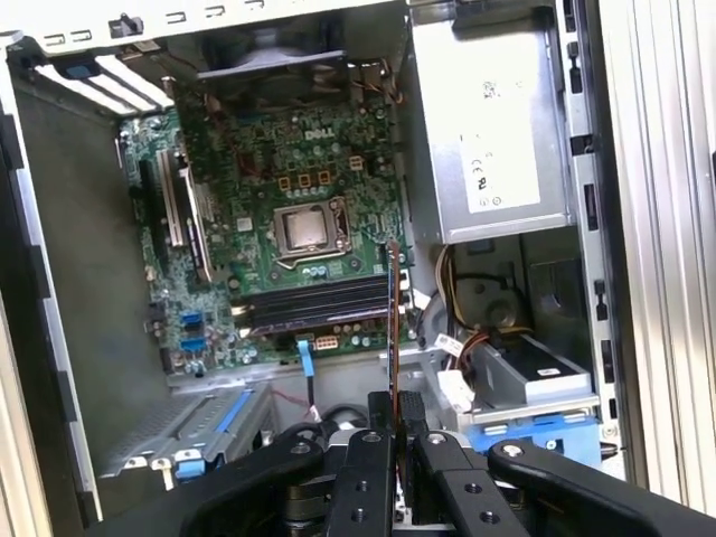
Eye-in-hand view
1. I'd like the distance from the camera to the spot at pixel (536, 464).
~10.4 cm
2. At what distance from the camera does the spot at pixel (445, 442) appear?
~11.7 cm
3. If I drew a straight line from the spot at pixel (536, 464) to the spot at pixel (445, 442), how long would it be?
~2.3 cm
4. What's the camera's distance to the spot at pixel (5, 64)?
~24.8 cm
5. How far does the spot at pixel (297, 402) lie from the point of view of this shot?
~43.7 cm
6. How far away from the viewer does the spot at pixel (28, 219) sit?
~25.7 cm
7. The spot at pixel (482, 394) and the spot at pixel (624, 455): which of them is farther from the lens?
the spot at pixel (482, 394)
